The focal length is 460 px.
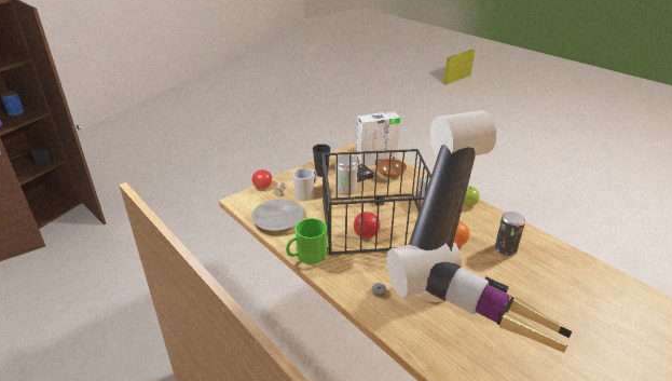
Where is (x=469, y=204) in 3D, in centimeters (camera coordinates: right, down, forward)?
(45.3, 4.7, 154.8)

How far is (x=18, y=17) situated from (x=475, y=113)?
2.250 metres

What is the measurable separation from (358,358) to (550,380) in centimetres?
97.9

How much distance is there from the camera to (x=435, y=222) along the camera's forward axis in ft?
2.968

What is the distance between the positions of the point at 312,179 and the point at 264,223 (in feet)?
0.730

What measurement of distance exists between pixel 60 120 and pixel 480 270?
217.4 centimetres

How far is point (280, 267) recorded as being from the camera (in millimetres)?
2337

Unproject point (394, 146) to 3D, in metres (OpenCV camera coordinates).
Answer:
(0.228, -0.172, 1.777)

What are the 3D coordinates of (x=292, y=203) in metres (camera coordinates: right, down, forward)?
(-0.144, 0.043, 1.558)

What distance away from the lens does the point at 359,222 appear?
1.400 metres

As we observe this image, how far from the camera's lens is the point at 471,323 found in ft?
3.841

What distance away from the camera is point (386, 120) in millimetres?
1703

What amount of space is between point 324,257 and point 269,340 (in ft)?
1.544

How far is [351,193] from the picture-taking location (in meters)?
1.641

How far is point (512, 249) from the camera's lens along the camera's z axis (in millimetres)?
1356

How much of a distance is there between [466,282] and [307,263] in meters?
0.592

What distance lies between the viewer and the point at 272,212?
5.069 ft

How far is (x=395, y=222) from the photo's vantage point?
1504mm
